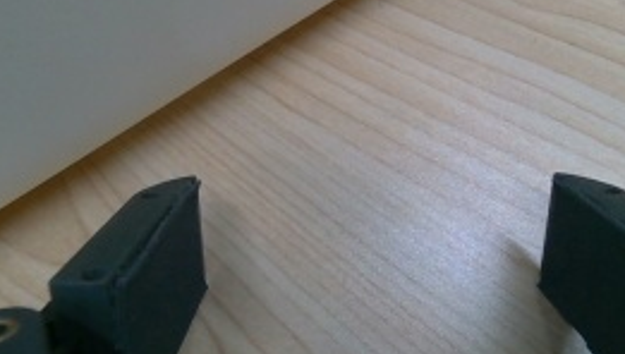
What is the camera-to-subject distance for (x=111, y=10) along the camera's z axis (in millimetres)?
117

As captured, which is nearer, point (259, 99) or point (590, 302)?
point (590, 302)

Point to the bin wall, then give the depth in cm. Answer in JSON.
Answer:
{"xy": [68, 29], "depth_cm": 11.4}

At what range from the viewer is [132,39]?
125 mm

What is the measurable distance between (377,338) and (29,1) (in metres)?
0.101

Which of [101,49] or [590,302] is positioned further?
[101,49]

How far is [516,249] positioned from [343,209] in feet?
0.142

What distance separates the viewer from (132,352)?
6.9 cm

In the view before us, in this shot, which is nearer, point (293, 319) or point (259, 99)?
point (293, 319)

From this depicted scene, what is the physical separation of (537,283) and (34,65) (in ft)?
0.403

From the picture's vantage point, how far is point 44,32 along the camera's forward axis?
111mm

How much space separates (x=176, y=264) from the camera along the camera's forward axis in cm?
8.4

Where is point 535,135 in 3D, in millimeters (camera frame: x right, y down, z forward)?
(60, -11, 138)

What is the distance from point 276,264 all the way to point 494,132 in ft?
0.222

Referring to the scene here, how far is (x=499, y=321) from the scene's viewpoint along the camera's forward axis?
117 millimetres

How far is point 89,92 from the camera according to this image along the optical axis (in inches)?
5.06

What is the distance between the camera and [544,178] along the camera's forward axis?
132 mm

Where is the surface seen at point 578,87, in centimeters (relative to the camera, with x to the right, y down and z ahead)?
(7.5, -2.5, 14.3)
